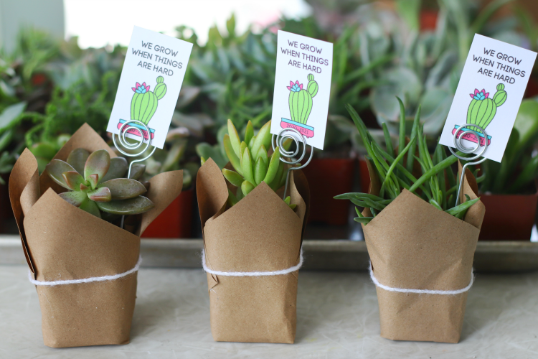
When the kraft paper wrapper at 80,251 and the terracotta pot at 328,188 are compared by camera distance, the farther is the terracotta pot.
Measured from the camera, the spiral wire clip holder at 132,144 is 0.52 meters away.
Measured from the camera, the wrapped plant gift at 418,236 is 0.47 meters away.
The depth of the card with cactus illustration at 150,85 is 0.52 meters.
